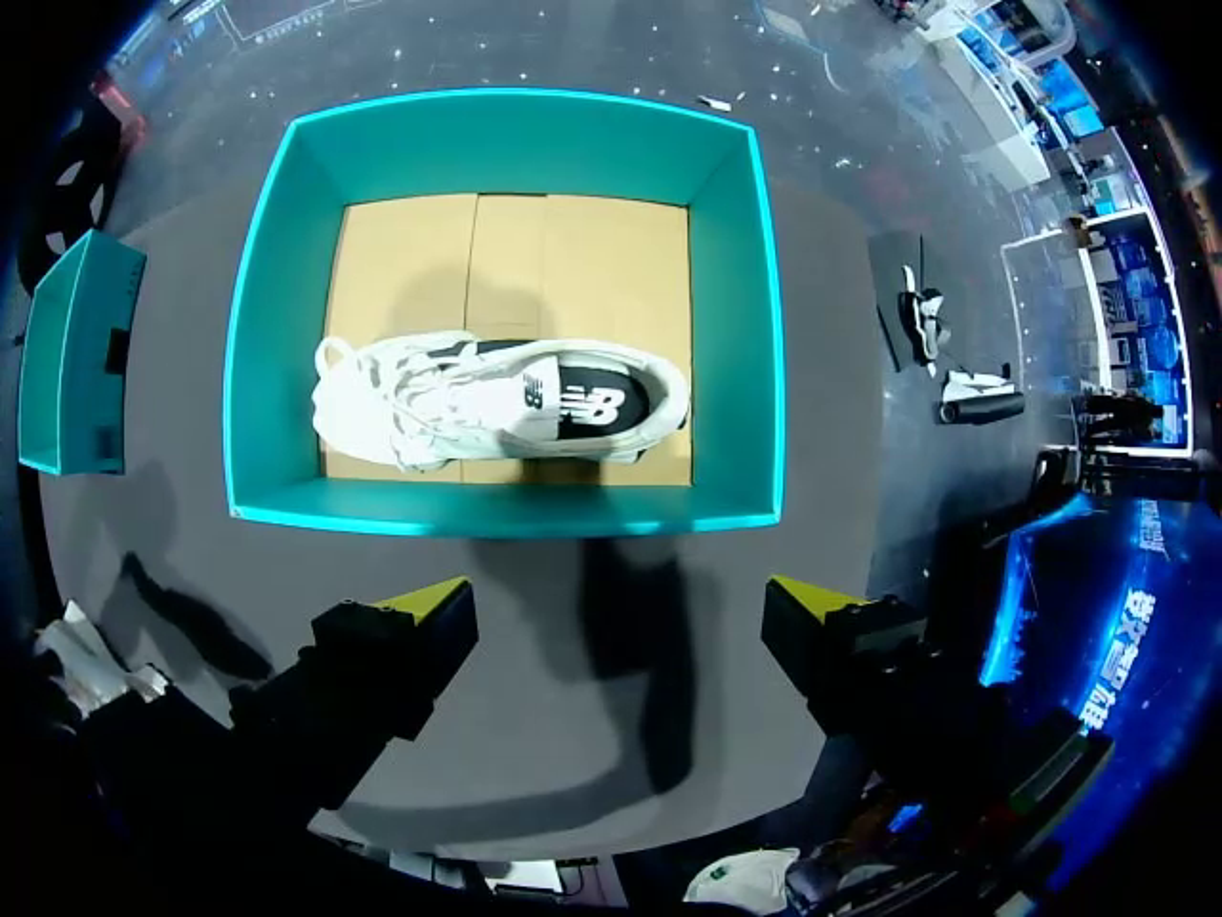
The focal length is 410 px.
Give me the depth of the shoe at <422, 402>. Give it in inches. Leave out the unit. 9.7
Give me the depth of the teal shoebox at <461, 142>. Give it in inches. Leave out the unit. 9.5
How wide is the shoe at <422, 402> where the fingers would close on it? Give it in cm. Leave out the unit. 7.3
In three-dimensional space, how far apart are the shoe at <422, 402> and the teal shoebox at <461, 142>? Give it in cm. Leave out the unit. 21.4
